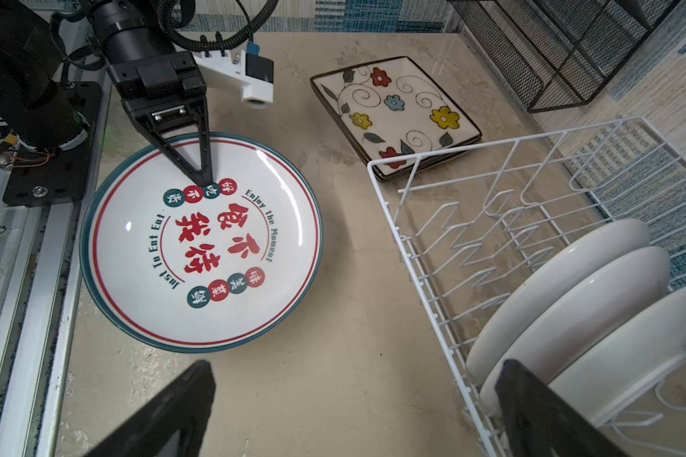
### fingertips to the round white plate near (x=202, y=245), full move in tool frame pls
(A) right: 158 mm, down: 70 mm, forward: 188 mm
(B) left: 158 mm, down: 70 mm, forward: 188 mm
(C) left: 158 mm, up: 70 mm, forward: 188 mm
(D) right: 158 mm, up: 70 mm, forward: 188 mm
B

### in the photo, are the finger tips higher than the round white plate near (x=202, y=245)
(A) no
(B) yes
A

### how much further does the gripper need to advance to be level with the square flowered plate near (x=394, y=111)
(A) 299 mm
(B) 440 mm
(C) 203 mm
B

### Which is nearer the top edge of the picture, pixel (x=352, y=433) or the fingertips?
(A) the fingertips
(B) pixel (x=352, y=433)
A

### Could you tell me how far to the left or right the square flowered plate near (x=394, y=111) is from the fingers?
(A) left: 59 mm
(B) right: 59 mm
B

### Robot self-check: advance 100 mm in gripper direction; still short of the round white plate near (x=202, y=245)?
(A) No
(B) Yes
B

